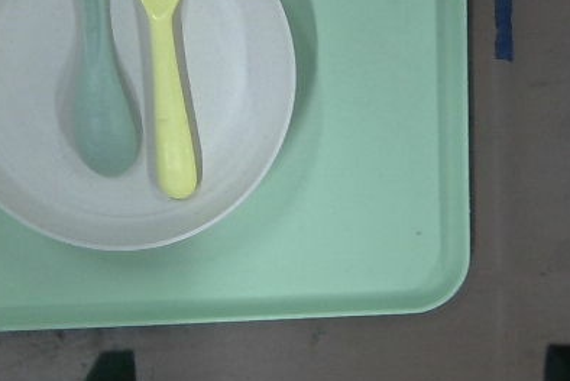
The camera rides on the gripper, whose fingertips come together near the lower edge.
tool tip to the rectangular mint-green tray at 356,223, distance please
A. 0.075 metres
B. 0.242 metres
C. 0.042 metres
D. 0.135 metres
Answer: B.
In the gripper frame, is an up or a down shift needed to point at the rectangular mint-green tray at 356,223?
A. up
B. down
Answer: B.
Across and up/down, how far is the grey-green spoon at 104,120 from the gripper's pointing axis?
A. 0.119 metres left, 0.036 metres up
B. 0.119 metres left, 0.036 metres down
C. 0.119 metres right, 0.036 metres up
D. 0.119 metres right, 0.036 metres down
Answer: A.
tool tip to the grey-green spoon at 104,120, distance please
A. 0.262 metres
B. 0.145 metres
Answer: A.
